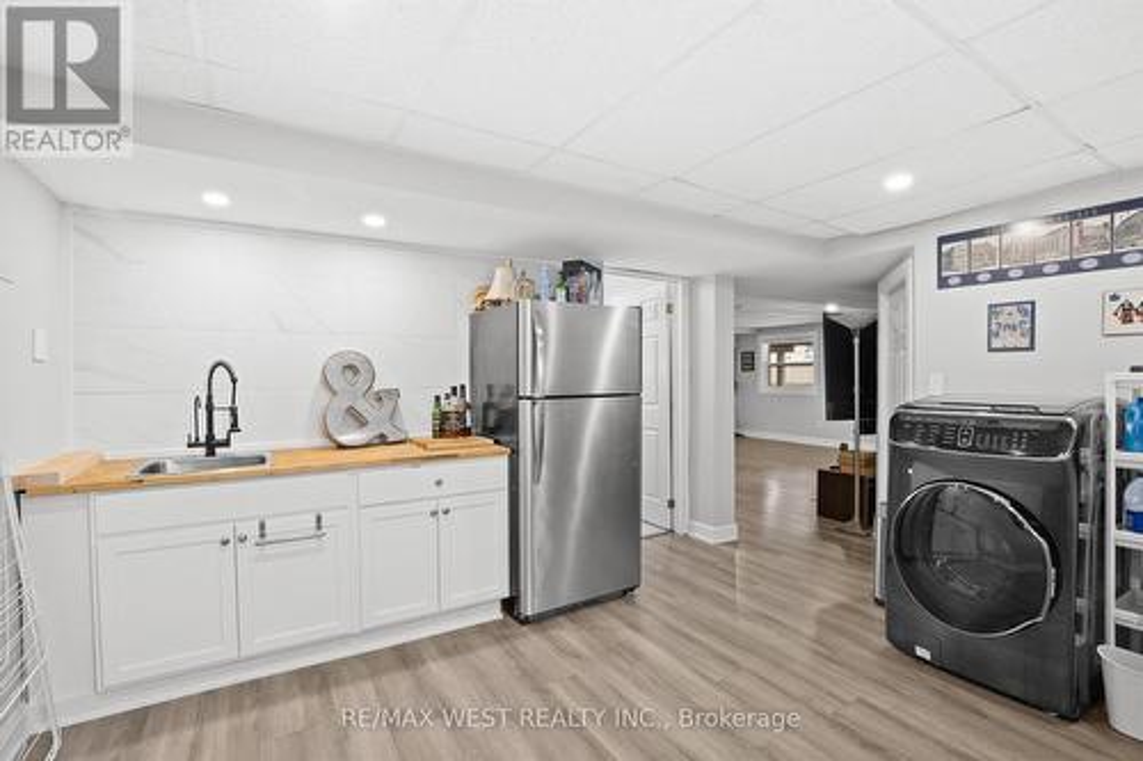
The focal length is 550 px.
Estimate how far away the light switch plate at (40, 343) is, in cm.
211.7
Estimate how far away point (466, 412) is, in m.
3.236
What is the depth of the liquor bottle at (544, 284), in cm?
318.9
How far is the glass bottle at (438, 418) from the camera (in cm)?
320.1
